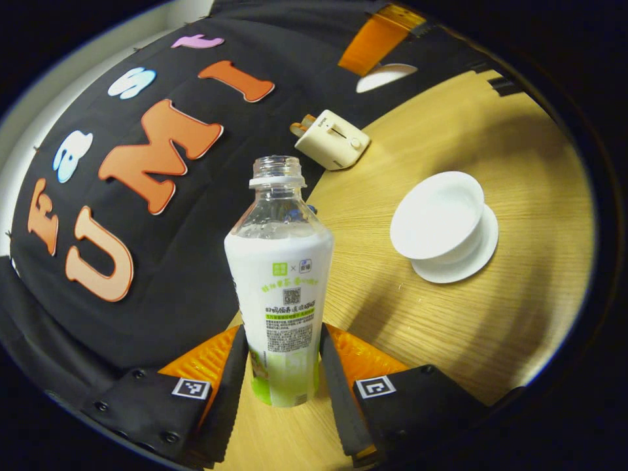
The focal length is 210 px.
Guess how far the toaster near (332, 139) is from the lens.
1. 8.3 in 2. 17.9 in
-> 2
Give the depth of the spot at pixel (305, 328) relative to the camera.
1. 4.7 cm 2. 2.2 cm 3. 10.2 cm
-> 3
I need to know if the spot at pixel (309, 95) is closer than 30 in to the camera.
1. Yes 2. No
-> 1
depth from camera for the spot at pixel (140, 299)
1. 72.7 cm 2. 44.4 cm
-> 2
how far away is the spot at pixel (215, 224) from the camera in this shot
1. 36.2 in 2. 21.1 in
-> 2
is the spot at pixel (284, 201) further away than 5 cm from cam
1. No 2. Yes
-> 2
